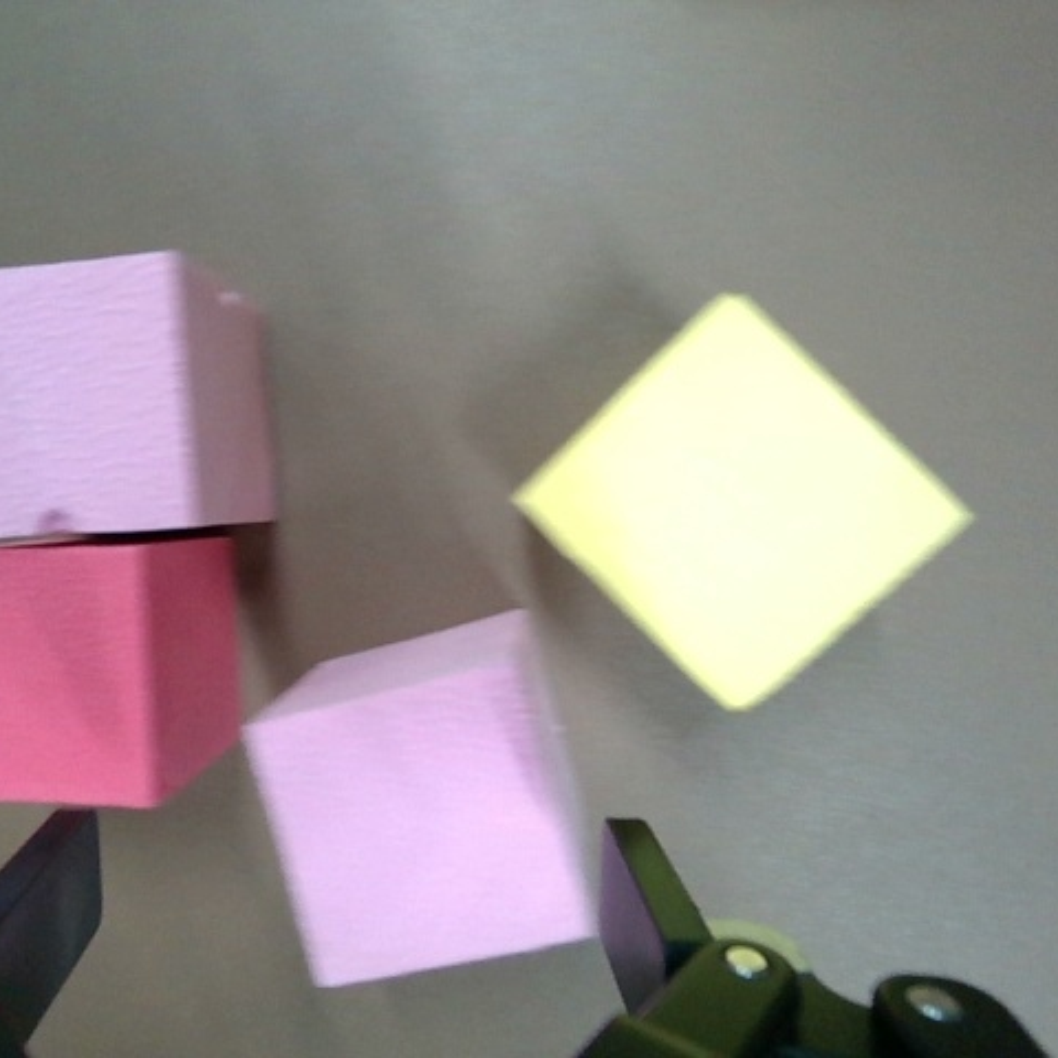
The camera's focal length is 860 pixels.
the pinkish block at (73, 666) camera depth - 19.0 centimeters
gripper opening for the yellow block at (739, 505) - 6.4 centimeters
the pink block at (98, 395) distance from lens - 18.5 centimeters
